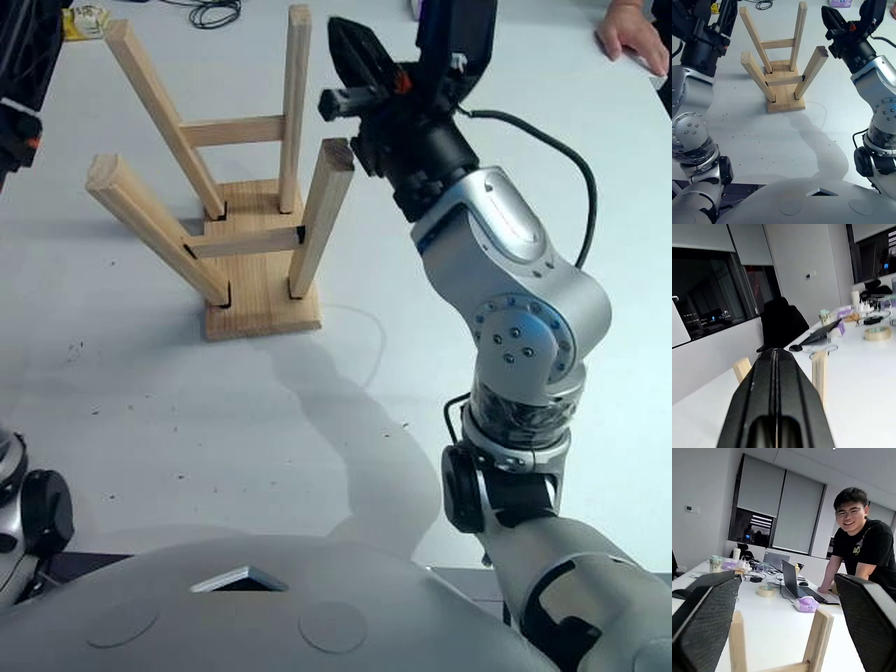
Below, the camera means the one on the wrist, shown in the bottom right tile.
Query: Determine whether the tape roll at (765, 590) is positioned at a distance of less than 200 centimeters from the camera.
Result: yes
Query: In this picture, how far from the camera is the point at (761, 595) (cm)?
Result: 88.0 centimeters
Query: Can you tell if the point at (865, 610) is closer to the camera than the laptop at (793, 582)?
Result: yes
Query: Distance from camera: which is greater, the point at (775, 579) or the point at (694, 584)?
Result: the point at (775, 579)
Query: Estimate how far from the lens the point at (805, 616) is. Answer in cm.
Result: 73.1 centimeters
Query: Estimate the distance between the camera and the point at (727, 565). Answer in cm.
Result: 126.2 centimeters
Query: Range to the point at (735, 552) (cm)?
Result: 168.3 centimeters
